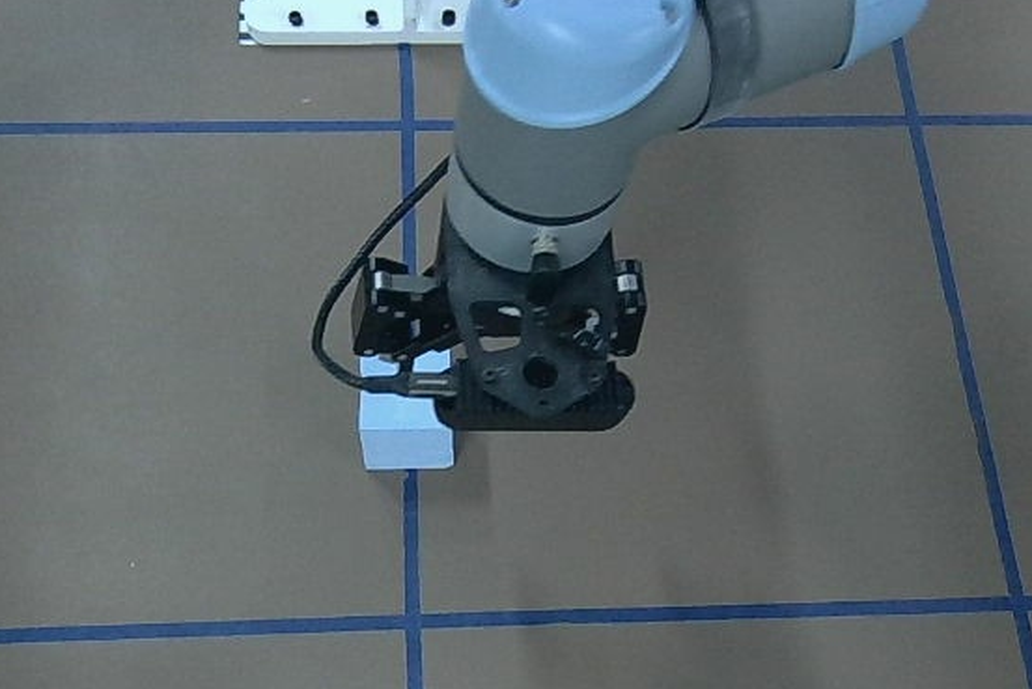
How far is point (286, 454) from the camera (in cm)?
88.1
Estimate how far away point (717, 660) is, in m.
0.838
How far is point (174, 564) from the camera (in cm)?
84.3
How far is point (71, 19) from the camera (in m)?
1.021
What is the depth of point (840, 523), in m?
0.881
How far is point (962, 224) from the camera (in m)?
0.984
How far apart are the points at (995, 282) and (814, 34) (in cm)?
54.0
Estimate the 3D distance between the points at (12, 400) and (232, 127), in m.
0.271
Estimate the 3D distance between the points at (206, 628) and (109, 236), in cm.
31.3
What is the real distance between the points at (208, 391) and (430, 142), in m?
0.266
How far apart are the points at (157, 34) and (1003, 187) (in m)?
0.675
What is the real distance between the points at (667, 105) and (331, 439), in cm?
46.2
